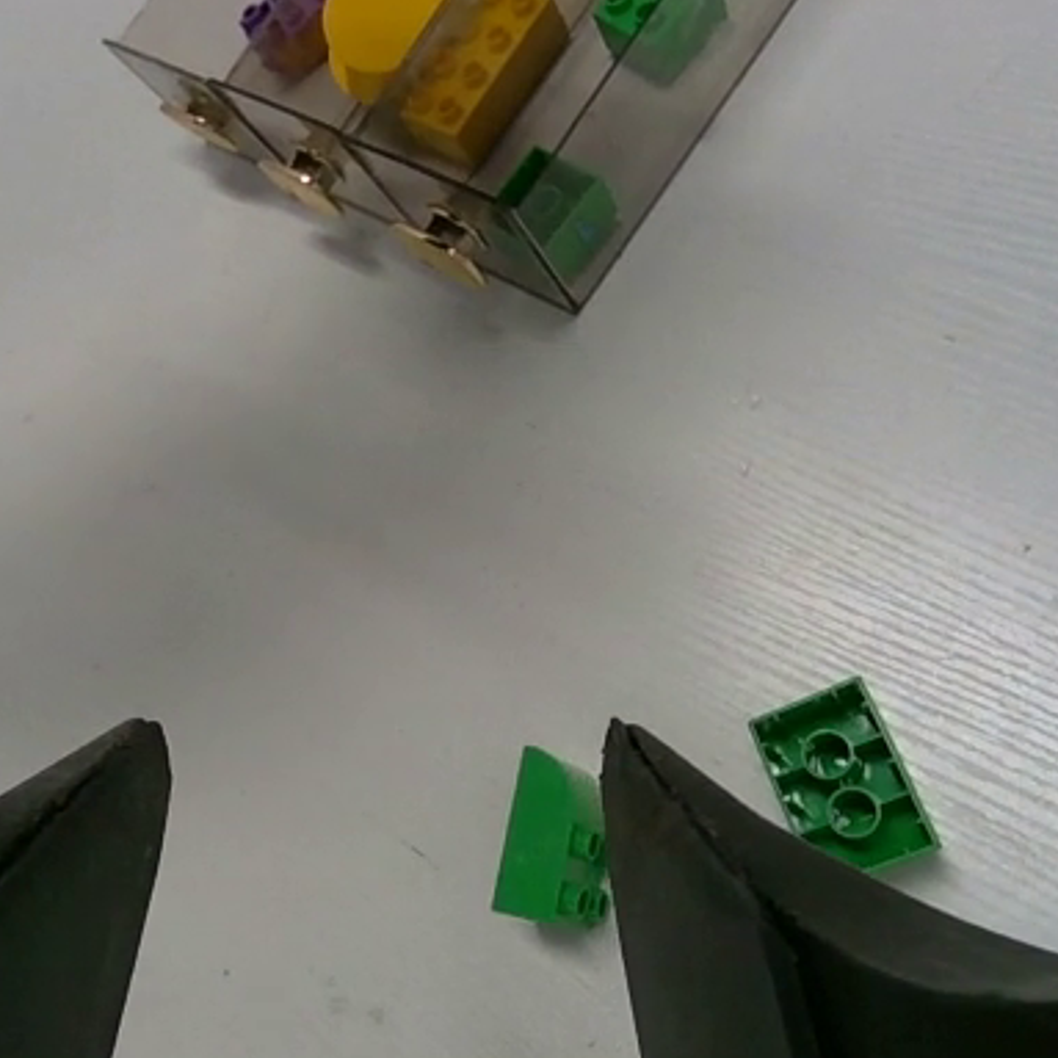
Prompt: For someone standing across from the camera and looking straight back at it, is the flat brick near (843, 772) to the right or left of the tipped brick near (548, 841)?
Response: left

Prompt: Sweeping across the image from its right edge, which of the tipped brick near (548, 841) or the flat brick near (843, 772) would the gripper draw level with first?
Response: the flat brick

